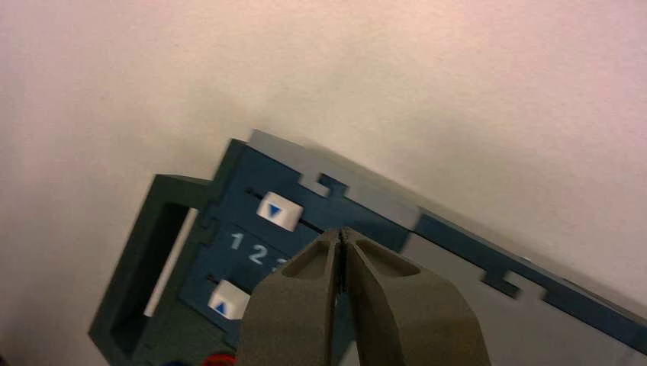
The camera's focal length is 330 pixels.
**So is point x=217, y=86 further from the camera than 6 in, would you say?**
yes

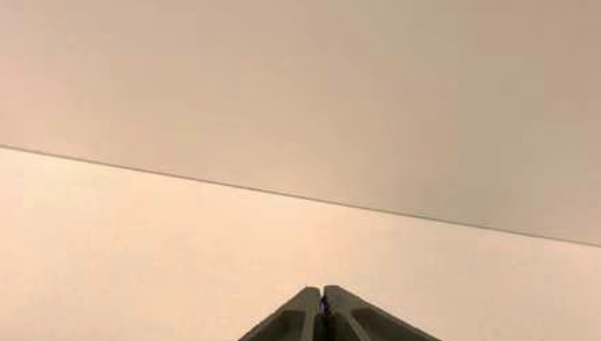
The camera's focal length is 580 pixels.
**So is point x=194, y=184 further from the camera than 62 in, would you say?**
no

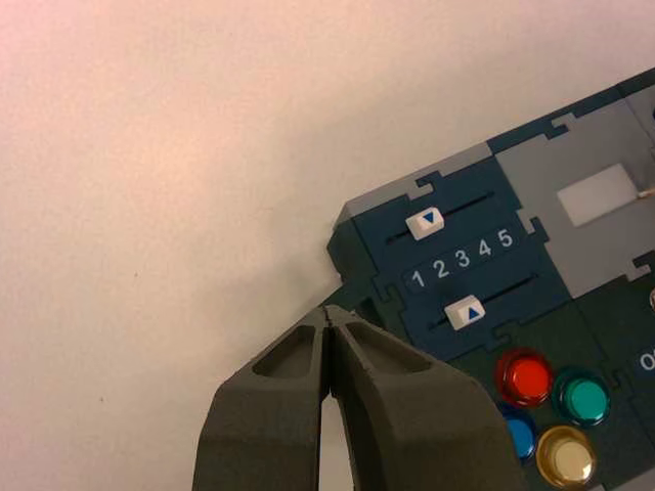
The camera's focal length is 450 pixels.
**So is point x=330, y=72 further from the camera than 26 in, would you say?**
no

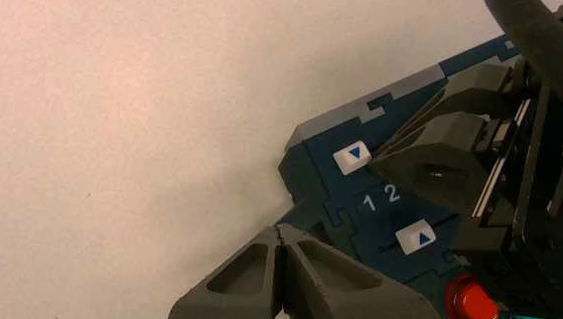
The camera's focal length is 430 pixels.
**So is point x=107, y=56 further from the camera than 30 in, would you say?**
no

